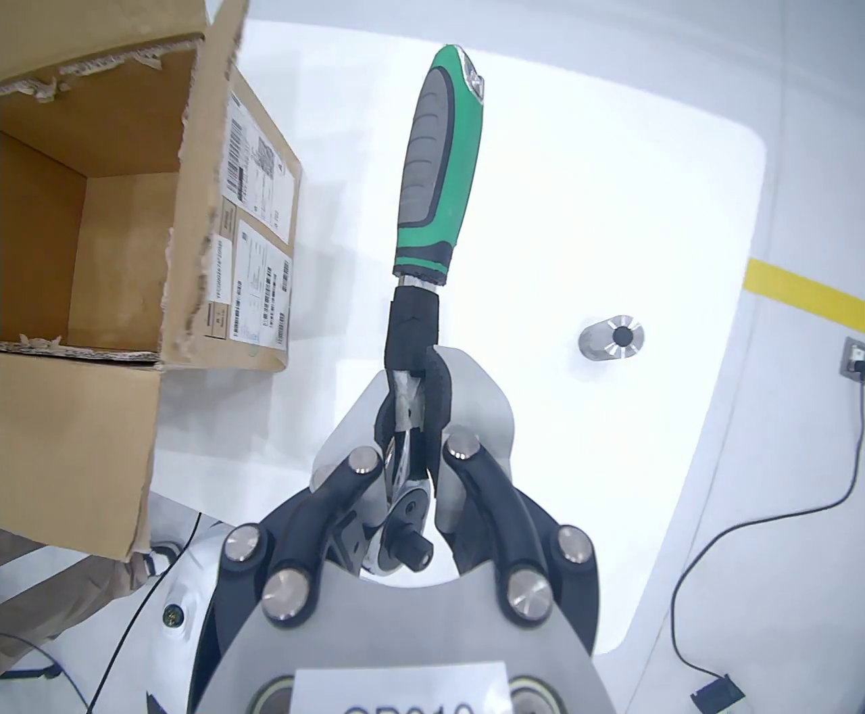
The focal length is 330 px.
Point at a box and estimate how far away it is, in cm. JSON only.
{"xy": [151, 184], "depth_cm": 36.7}
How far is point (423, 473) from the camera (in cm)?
11.7
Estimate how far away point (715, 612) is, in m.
0.836
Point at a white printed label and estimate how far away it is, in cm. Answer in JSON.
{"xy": [262, 268], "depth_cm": 29.7}
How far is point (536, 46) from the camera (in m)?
0.998
